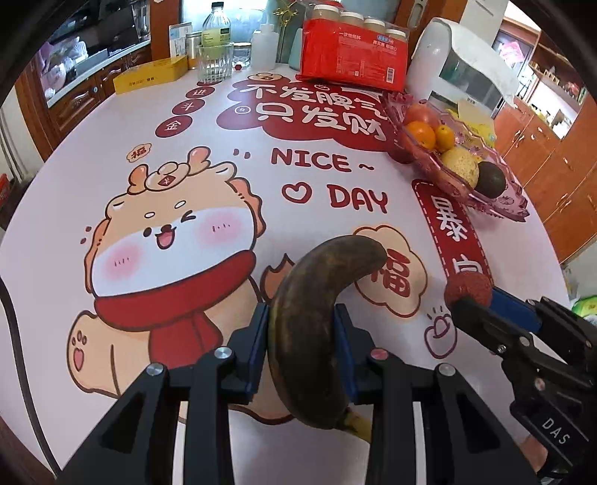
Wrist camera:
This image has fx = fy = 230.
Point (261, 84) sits 362 millimeters from the camera.
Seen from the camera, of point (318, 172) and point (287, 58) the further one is point (287, 58).
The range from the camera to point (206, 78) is 348 millimeters.
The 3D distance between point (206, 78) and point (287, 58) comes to 265 millimeters.
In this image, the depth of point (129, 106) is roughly 291 millimeters.
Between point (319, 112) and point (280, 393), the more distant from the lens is point (319, 112).
